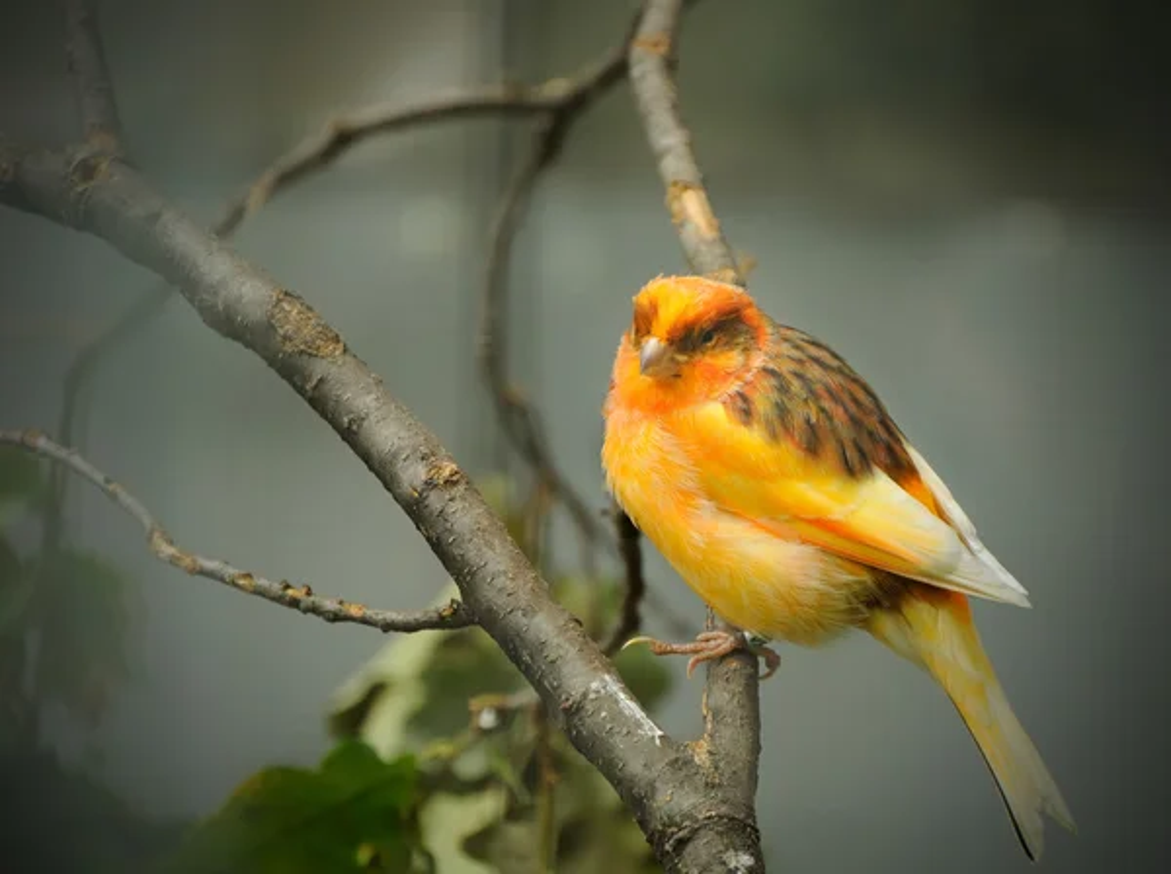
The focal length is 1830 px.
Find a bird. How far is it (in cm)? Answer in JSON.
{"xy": [807, 510], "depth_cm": 32.0}
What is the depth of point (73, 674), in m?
0.294
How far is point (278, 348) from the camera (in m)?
0.287
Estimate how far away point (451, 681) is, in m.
0.418
